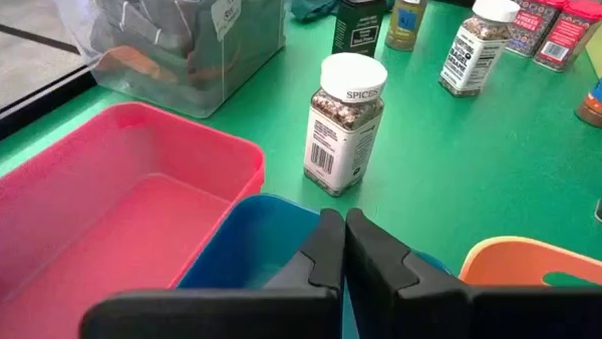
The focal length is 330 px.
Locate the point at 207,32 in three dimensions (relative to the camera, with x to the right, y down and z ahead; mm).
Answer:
(-80, -118, 281)

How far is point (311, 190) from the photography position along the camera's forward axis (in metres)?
0.29

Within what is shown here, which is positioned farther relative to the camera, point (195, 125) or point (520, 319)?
point (195, 125)

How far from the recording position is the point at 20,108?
0.31 meters

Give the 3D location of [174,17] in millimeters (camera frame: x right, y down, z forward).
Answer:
(-99, -119, 256)

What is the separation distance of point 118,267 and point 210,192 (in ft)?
0.28

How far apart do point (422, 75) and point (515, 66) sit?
0.530 feet

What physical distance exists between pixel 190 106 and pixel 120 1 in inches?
4.15

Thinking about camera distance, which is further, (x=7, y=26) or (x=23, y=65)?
(x=7, y=26)

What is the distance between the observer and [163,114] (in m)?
0.24

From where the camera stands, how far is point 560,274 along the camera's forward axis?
16.3 centimetres

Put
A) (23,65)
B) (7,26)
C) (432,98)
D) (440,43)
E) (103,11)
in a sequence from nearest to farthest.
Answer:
(103,11) → (432,98) → (440,43) → (23,65) → (7,26)

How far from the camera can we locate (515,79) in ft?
1.45

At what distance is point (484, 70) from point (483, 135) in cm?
8.5

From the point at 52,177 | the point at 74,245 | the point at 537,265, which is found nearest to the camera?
the point at 537,265

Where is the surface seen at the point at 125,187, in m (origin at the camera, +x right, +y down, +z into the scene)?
(-0.142, 0.014, 0.267)

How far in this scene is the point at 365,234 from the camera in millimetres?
83

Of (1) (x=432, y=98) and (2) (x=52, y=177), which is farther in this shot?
(1) (x=432, y=98)

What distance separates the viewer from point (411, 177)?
305 mm

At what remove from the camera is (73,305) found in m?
0.21

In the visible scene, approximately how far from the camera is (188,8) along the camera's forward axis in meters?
0.25

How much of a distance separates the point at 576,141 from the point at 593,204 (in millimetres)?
97

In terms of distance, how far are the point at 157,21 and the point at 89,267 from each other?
193 millimetres
